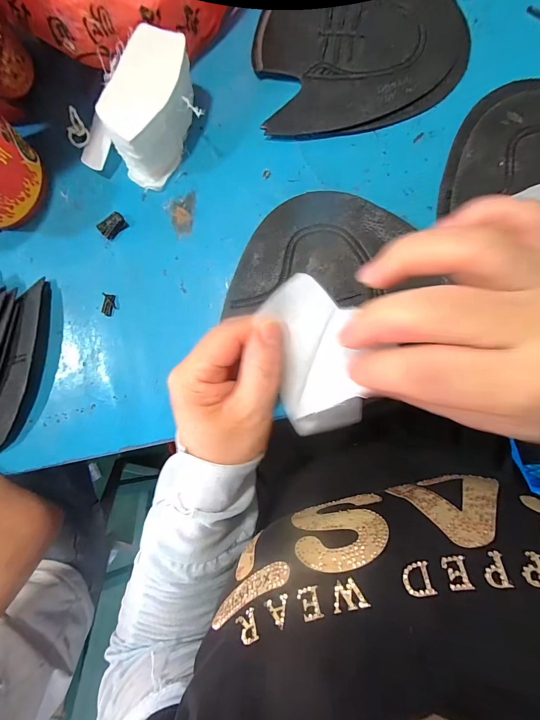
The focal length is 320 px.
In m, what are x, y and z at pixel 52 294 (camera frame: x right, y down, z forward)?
(-0.226, -0.068, 0.335)

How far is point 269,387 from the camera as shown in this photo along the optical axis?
0.181 metres

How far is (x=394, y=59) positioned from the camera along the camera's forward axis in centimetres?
30.2

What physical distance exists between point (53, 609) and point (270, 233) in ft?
1.838

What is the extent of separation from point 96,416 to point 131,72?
0.312 m

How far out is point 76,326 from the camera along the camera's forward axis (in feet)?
1.090

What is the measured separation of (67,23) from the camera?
0.283 meters

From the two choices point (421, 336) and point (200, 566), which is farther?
point (200, 566)

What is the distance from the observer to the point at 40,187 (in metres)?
0.336

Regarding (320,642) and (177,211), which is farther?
(177,211)

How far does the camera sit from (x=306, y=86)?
12.30 inches

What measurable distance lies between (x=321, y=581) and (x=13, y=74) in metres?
0.524

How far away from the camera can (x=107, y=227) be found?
1.070 ft

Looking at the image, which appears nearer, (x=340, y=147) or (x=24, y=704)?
(x=340, y=147)

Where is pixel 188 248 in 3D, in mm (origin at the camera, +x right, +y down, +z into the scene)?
(-82, -112, 322)

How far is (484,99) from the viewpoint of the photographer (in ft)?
0.961

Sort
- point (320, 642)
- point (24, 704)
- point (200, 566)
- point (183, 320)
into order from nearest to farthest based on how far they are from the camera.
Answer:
point (320, 642), point (200, 566), point (183, 320), point (24, 704)

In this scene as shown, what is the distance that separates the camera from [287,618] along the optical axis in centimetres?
16.5

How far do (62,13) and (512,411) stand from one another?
44.8 centimetres

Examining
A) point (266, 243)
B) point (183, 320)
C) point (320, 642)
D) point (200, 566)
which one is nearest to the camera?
point (320, 642)

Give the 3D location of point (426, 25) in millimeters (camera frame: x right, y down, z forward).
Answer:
(147, -313, 301)

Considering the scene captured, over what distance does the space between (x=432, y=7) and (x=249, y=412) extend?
0.414 meters

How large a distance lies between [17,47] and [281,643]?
1.821 feet
